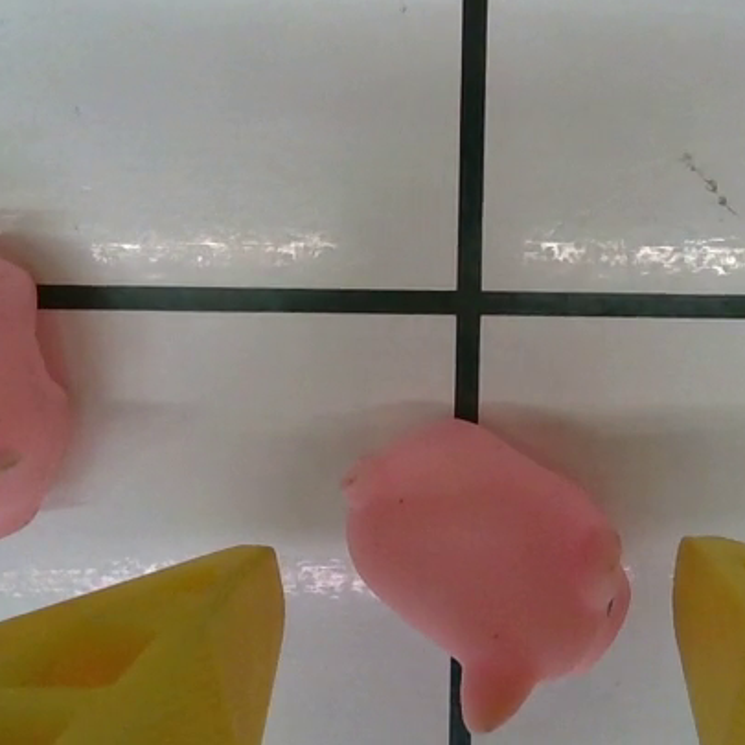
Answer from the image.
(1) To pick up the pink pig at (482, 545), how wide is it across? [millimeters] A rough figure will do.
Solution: 31
